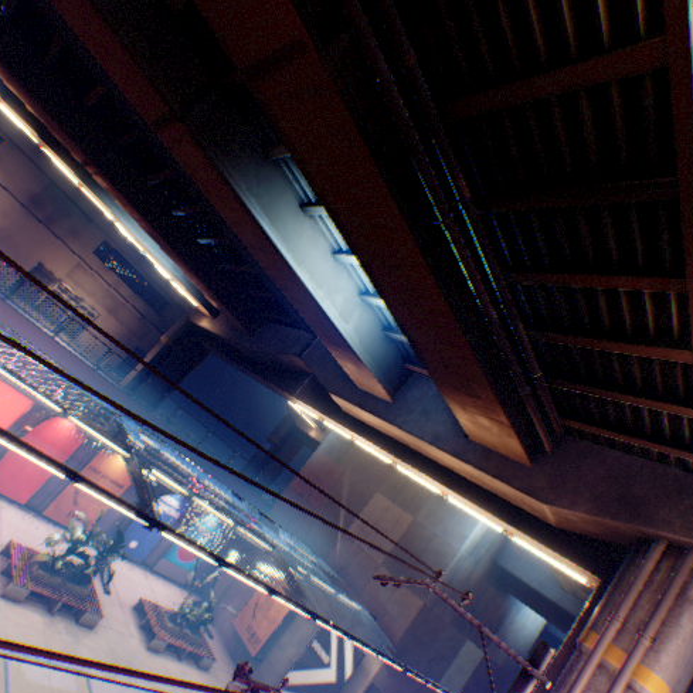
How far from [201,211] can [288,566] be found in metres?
14.6

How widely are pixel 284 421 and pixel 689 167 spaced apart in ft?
126

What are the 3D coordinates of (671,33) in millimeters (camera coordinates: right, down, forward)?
(3333, -3248, 5165)

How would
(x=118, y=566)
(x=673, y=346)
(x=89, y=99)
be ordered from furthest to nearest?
(x=118, y=566)
(x=89, y=99)
(x=673, y=346)

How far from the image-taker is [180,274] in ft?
89.5

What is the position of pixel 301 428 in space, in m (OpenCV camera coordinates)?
(-4.14, 7.22, 39.25)

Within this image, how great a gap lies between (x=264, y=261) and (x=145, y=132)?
25.2 feet

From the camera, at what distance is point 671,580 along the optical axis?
10098mm

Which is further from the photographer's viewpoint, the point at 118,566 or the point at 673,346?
the point at 118,566

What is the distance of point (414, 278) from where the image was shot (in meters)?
9.18

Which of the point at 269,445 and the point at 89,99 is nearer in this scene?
the point at 89,99

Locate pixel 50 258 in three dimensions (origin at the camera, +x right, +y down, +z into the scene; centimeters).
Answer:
(-2471, -731, 3579)

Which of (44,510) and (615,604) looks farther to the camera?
(44,510)

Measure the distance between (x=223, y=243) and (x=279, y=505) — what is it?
59.2 feet

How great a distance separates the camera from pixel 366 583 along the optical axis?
2349 cm

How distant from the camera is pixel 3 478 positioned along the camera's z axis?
19358 mm

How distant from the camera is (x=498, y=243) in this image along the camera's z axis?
945 cm

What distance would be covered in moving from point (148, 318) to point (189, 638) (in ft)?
96.7

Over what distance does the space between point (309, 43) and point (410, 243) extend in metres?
3.47

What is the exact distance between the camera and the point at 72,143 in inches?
717

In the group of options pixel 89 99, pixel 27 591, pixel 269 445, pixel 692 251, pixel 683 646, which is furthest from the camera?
pixel 269 445

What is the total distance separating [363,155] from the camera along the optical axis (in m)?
7.27

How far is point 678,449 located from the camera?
10.7 meters
